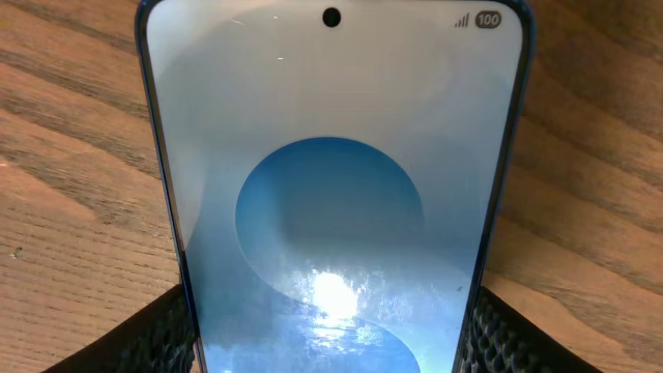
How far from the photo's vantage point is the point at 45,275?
0.10 metres

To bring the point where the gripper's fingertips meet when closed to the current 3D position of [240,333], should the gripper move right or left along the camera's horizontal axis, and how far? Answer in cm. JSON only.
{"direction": "left", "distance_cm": 2.4}

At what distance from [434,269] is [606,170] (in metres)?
0.05

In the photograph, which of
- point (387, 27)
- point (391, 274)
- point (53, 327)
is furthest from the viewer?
point (53, 327)

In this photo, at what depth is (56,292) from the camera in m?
0.10

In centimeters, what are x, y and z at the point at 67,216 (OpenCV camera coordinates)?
(-7.0, 0.8, 8.7)

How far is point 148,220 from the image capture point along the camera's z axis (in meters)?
0.09

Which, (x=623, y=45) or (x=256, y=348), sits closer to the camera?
(x=623, y=45)

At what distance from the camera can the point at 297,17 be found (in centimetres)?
6.0

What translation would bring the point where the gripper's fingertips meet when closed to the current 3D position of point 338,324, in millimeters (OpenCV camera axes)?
(2, 2, -7)

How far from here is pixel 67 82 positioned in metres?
0.07

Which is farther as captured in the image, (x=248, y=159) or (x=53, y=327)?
(x=53, y=327)

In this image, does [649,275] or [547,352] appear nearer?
[547,352]

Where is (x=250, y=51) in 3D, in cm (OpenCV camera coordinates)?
(-1.6, -2.5, 6.3)

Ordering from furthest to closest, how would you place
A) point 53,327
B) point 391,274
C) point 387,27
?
point 53,327 > point 391,274 > point 387,27

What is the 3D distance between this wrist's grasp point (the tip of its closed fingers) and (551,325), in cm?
6.8

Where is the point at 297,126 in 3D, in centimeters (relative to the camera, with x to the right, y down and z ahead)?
(-0.7, -1.2, 6.8)

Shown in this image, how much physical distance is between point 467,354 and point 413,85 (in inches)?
2.90

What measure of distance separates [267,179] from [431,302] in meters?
0.05

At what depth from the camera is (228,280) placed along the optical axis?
83mm

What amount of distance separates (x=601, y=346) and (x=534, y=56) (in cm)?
9.4

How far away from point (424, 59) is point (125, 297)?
10.2 cm

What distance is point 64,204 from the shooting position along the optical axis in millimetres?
86

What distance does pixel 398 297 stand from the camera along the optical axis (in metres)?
0.08

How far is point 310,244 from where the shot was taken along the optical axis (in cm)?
7.8

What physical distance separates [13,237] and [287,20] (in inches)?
3.72
